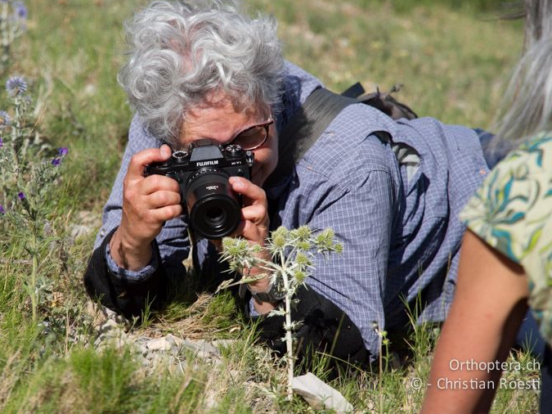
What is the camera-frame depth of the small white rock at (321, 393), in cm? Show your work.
Opposite edges: (294, 377), (348, 413)
True size across the view ≈ 7.5 cm
Size in pixels = √((348 − 294)² + (413 − 377)²) = 65 px
Focal length ≈ 3470 px
Depth = focal length × true size / size in pixels = 3470 × 7.5 / 65 = 400.4 cm
